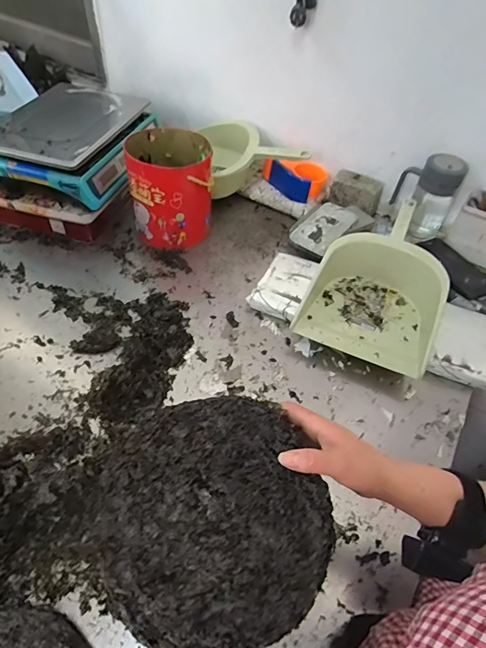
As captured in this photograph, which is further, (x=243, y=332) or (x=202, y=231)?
(x=202, y=231)

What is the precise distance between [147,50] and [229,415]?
1022mm

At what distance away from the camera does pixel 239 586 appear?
0.308m

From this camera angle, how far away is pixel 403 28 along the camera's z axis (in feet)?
1.965

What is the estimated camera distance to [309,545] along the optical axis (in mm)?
334

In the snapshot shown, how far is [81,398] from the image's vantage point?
1.987 ft

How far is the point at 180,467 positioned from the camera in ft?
1.195

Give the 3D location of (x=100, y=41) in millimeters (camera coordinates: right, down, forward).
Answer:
(-381, -755, 1082)

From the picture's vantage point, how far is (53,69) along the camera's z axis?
3.962 feet

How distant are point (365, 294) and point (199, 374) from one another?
341 millimetres

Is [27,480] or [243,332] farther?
[243,332]

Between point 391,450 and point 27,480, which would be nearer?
point 27,480

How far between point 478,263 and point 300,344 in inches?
16.53

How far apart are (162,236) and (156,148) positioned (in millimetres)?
190

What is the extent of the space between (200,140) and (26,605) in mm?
789

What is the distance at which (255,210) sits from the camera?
3.177 ft

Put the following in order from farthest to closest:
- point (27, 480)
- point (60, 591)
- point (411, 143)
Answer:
point (411, 143), point (27, 480), point (60, 591)

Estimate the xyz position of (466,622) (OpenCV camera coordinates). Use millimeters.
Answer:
(133, 177, 240)

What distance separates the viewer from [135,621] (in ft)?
0.946

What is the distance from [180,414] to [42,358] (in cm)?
36.3

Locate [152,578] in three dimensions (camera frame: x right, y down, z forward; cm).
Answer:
(-6.8, 19.2, 30.4)

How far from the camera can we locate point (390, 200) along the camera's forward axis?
0.898m

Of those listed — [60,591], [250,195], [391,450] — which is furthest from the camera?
[250,195]
